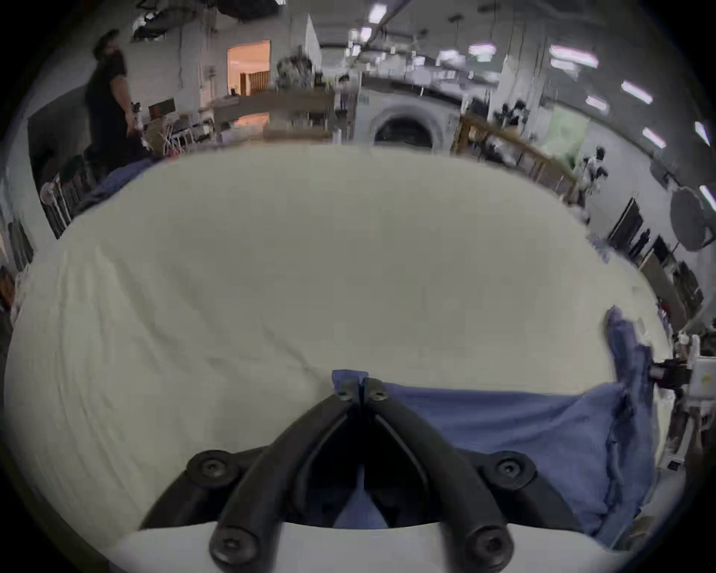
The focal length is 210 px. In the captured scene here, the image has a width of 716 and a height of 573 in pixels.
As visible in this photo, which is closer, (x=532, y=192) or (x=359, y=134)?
(x=532, y=192)

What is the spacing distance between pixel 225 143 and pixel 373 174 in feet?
4.46

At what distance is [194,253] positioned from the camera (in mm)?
191

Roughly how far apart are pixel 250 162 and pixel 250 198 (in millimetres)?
196

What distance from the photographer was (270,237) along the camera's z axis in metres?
0.22

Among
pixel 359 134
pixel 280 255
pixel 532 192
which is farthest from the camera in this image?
pixel 359 134

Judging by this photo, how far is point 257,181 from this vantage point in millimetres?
311

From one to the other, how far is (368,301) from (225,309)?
4.96 inches

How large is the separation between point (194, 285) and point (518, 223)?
553 millimetres

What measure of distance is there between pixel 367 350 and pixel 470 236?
23.7 cm

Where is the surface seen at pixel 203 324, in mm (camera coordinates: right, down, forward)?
(-132, 32, 149)

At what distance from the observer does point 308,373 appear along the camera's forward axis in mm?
142

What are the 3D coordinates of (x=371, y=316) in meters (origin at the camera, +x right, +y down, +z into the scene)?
(0.012, 0.025, 0.178)

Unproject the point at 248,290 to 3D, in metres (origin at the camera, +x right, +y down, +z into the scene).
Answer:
(-0.099, 0.003, 0.175)

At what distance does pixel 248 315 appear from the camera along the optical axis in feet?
0.53

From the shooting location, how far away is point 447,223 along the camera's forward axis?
0.29 m

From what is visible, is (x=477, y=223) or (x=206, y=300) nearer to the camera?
(x=206, y=300)

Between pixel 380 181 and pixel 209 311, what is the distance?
344mm

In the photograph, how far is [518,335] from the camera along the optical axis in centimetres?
18.4

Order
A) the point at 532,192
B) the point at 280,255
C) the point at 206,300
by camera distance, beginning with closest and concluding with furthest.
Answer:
1. the point at 206,300
2. the point at 280,255
3. the point at 532,192

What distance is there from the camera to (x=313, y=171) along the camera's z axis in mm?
359

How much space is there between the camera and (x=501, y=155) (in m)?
2.92

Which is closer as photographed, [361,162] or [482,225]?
[482,225]
